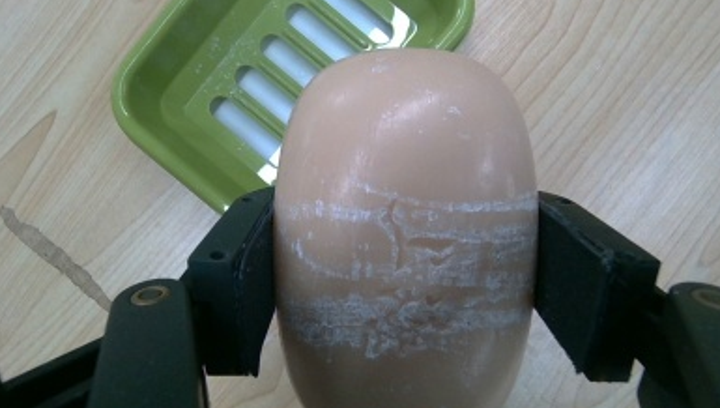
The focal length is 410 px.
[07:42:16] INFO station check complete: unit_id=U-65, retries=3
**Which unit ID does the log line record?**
U-65

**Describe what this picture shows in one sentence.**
A black two-fingered gripper holds a smooth, tan, rounded object with whitish scuffed bands, above a wood-grain surface where a green slotted dish lies.

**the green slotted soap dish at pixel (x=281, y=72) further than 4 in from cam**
Yes

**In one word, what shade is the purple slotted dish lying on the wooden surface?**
Green

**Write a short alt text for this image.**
Black gripper jaws hold a scuffed tan oval object near a green slotted dish.

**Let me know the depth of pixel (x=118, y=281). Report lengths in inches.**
7.4

